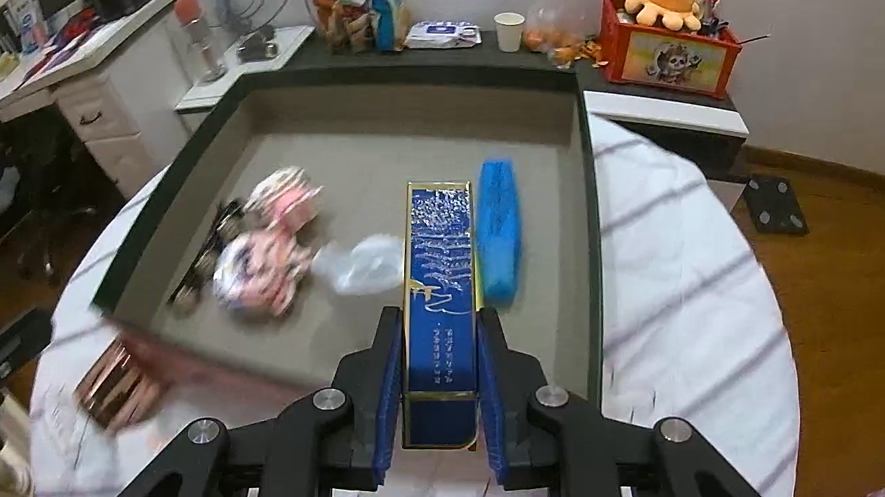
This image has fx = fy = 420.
Operator: depth from camera for the blue case @ (438, 307)
(in cm)
Robot: 11.0 cm
Operator: What's the minimum gripper opening that fits around the blue case @ (438, 307)? (in cm)
Robot: 1.9 cm
Operator: In this picture, how far from the camera is the white cup @ (509, 22)? (in cm)
Robot: 94.9 cm
